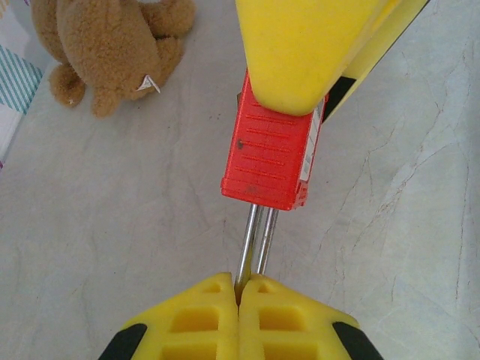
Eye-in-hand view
Should someone behind the camera, looking the same way, grab the teddy bear seen at 112,52 with their right or left hand if they want to reach across their body? -> right
In a top-to-bottom list of what's in the photo, would the red padlock seen at 270,154 be placed ahead of the teddy bear seen at 112,52? -> no
Suppose each object is pasted where the other one was. Is the teddy bear seen at 112,52 now to the right or left of the red padlock seen at 270,154? -> right
With one ping from a sonar on the camera, would it pick up the echo off the teddy bear seen at 112,52 after the one off the red padlock seen at 270,154? -> yes
